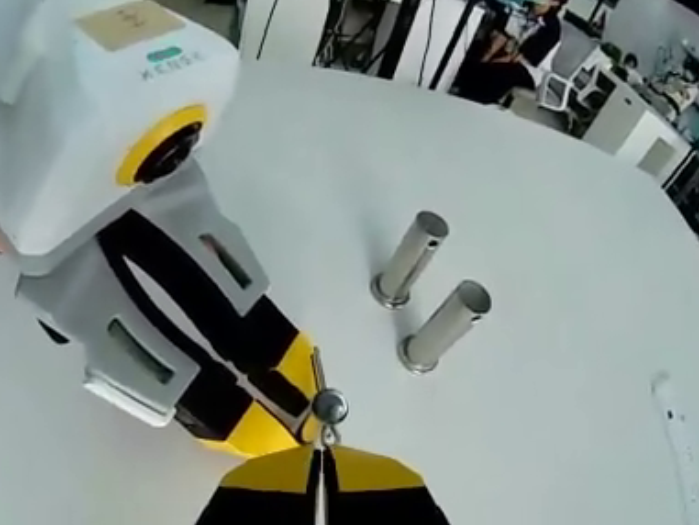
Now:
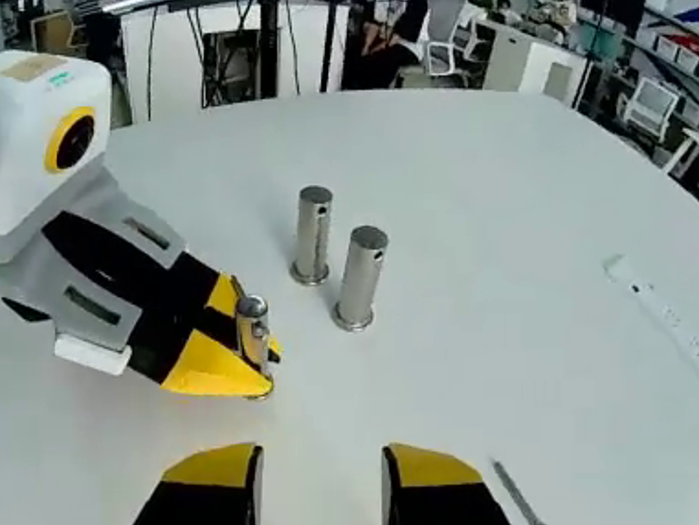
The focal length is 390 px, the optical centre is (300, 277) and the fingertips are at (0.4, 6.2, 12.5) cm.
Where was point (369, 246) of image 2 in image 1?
[472, 307]
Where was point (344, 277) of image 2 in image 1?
[430, 319]
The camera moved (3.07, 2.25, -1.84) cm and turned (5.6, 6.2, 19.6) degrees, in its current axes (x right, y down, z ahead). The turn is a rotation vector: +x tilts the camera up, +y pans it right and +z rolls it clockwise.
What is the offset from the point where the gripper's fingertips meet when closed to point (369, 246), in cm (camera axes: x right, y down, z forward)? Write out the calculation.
Match in image 1: (472, 307)
Lens distortion: too large to triangulate
Estimated depth ≈ 19.4 cm
Right of the camera = (x − centre x) × depth ÷ focal length = (369 − 300) × 19.4 ÷ 390 = 3.4 cm
Down from the camera = (y − centre y) × depth ÷ focal length = (246 − 277) × 19.4 ÷ 390 = -1.5 cm
From the fingertips = (right, down, depth) − fingertips = (3.4, -1.5, 19.4) − (0.4, 6.2, 12.5) = (3.0, -7.7, 6.9) cm
Would closing now pinch that exact spot? no
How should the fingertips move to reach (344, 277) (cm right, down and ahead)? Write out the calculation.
Match in image 1: (430, 319)
Lens distortion: too large to triangulate
Estimated depth ≈ 21.9 cm
Right of the camera = (x − centre x) × depth ÷ focal length = (344 − 300) × 21.9 ÷ 390 = 2.5 cm
Down from the camera = (y − centre y) × depth ÷ focal length = (277 − 277) × 21.9 ÷ 390 = 0.0 cm
From the fingertips = (right, down, depth) − fingertips = (2.5, 0.0, 21.9) − (0.4, 6.2, 12.5) = (2.1, -6.2, 9.4) cm
Would closing now pinch that exact spot? no
